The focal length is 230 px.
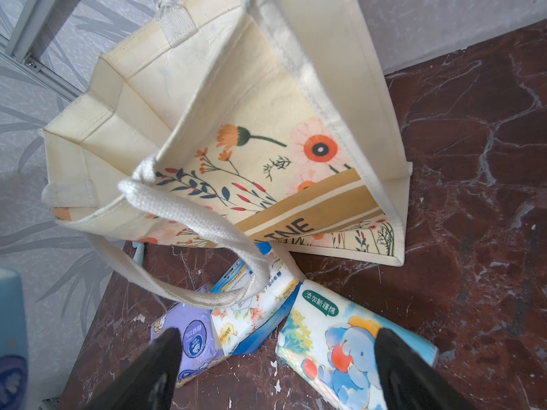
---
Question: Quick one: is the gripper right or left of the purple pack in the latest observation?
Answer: right

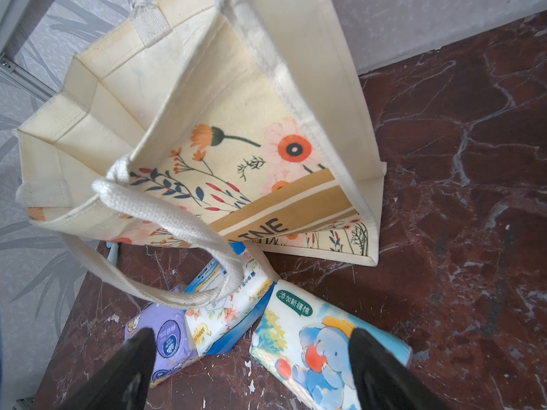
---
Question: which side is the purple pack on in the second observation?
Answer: left

